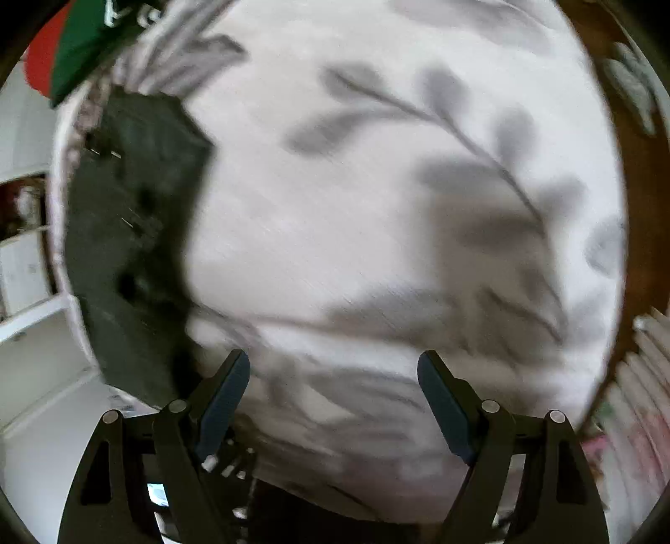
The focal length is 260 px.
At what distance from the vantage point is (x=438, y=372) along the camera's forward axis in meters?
0.093

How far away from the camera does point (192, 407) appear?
6.8 centimetres

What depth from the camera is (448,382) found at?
0.086 metres

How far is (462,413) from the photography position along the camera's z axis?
0.069 meters

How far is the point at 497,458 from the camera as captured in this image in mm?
45

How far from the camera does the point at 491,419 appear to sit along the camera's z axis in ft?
0.202

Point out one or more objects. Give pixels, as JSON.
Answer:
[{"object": "leaf-patterned blanket", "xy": [377, 209]}]

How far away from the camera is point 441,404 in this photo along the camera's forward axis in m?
0.085
